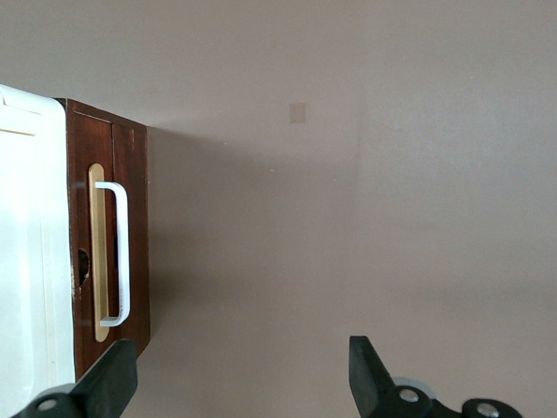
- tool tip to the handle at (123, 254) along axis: 27.8 cm
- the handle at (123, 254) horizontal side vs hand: Left
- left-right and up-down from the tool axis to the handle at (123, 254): Left by 16.3 cm, down by 5.0 cm
